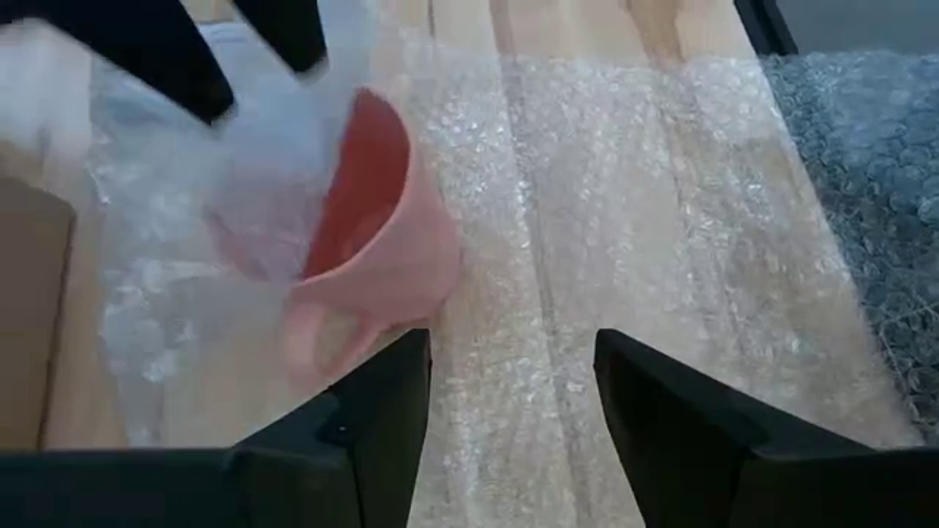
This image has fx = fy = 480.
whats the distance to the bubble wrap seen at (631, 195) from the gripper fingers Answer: Around 17.1 cm.
